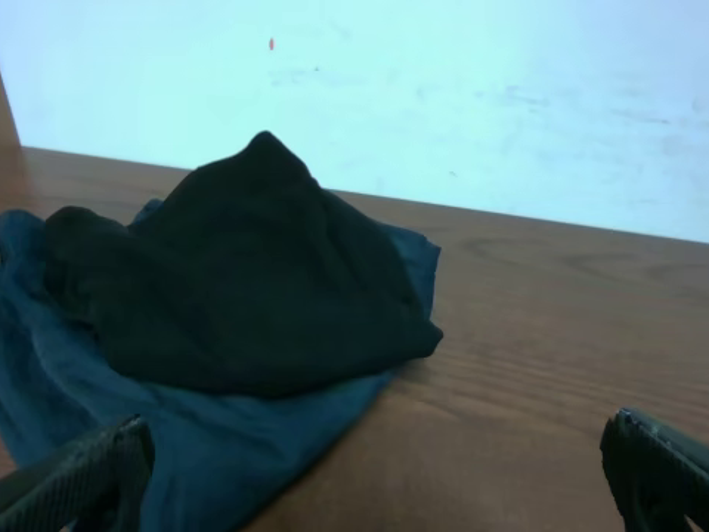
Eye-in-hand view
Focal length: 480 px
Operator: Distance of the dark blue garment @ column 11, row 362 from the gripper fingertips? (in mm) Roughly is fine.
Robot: 244
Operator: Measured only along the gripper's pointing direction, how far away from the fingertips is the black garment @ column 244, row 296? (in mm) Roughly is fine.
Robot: 161
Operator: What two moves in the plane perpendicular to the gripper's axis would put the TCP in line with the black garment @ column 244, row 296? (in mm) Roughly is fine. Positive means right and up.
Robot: [-75, -60]
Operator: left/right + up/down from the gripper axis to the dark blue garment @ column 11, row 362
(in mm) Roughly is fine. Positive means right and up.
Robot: [-191, -81]
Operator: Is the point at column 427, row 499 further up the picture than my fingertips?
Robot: no
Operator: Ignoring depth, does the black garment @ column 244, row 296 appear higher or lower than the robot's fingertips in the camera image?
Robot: higher
